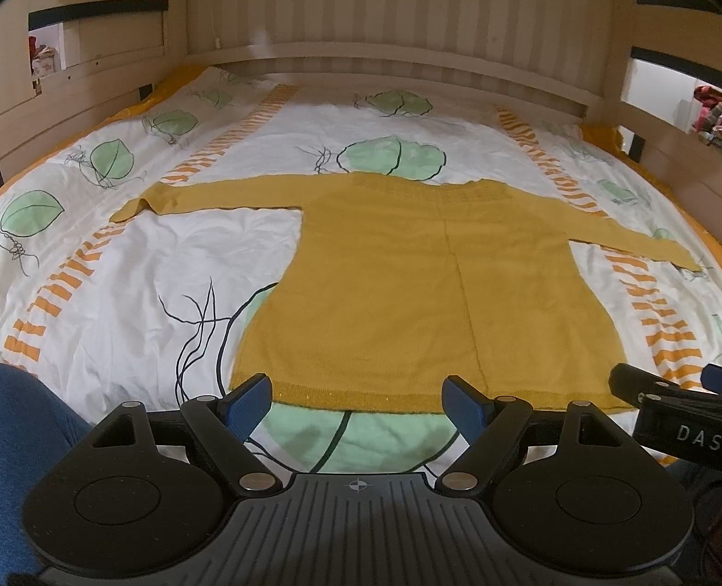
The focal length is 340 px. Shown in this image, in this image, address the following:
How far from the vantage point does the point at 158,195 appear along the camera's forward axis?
0.488m

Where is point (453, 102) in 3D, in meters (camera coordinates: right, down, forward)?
(0.344, -0.710, 1.097)

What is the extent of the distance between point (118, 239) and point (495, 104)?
1323 mm

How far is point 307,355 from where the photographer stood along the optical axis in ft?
0.936

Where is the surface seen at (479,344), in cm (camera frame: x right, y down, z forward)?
(11.0, 4.7, 30.1)

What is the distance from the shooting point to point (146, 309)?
31.0 centimetres

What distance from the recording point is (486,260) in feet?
1.331

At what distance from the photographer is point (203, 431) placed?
0.252 ft

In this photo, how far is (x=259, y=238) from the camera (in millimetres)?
430

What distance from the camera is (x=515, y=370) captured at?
27.9 centimetres

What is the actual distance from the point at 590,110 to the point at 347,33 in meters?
1.070

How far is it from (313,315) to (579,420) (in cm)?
26.7

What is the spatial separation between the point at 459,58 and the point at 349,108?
54.8cm

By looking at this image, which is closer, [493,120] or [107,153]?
[107,153]

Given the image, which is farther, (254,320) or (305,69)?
(305,69)

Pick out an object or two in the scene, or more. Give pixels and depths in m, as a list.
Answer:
- mustard sweater (407, 281): 0.369 m
- leaf-print bed cover (131, 290): 0.320 m

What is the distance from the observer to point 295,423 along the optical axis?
0.244 metres

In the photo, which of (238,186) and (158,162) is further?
(158,162)
